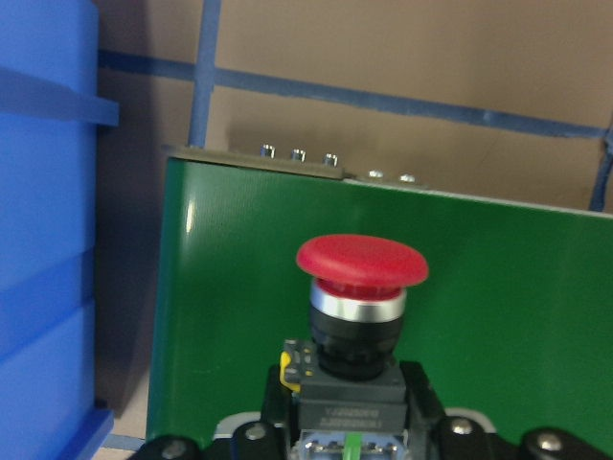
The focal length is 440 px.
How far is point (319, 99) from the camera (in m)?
0.256
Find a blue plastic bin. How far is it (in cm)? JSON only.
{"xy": [52, 109], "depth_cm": 18.6}
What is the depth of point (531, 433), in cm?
10.8
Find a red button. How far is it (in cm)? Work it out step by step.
Location: (360, 265)
Endpoints: (300, 266), (427, 266)
Size in pixels = 427 − 300 = 127 px
True size ≈ 3.7 cm
Distance = focal length × true size ÷ size in pixels = 440 × 3.7 ÷ 127 = 12.8 cm
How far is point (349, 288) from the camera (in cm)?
12.3
